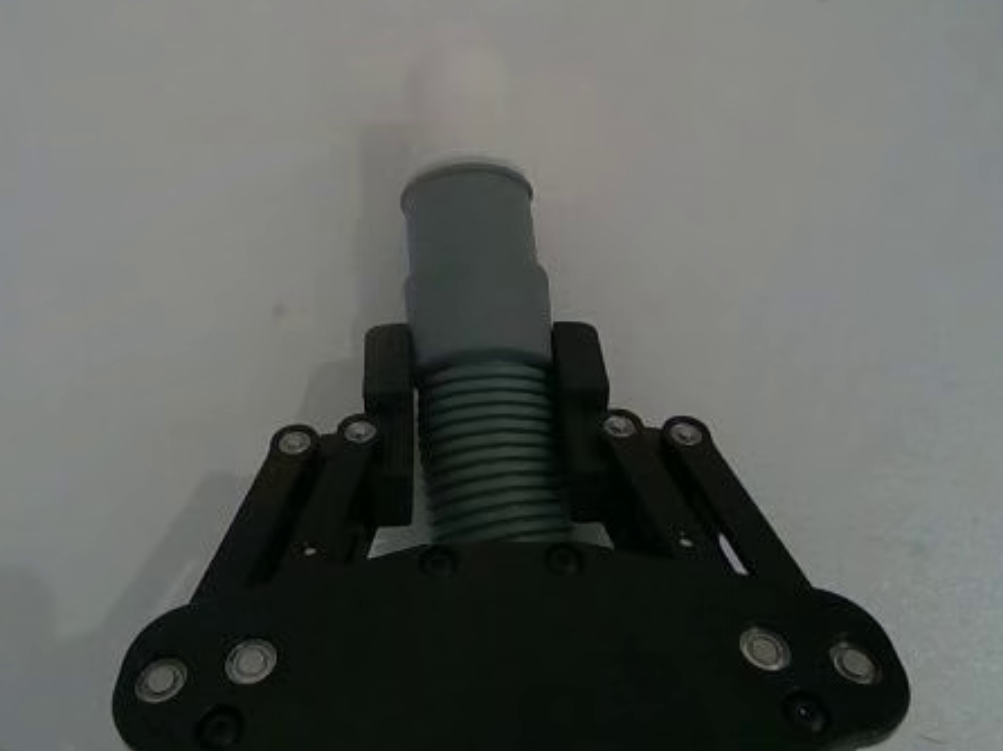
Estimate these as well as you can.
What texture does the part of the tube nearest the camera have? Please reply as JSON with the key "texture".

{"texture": "ribbed"}

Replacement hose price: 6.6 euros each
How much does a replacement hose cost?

A replacement hose costs 6.6 euros.

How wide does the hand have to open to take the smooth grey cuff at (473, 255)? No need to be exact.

around 1 in

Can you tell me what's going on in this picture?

A black two-fingered gripper has its jaws on either side of a grey-green ribbed hose with a smooth end piece, above a plain pale surface.

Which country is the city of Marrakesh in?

Marrakesh is in Morocco.

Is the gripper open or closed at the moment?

It is closed around the hose, with a jaw against each side.

